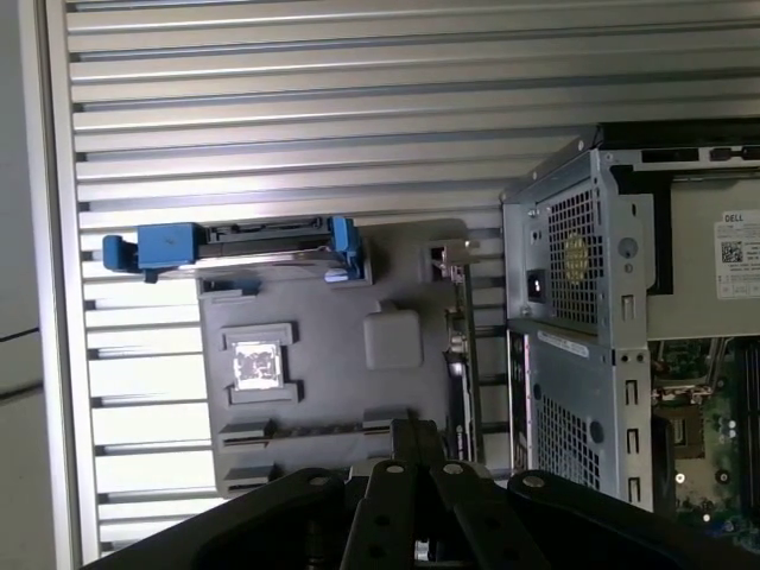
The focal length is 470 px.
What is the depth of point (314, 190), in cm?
37.6
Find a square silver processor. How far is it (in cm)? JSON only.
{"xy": [257, 362], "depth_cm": 35.9}
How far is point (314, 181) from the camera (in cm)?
37.6
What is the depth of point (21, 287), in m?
1.196
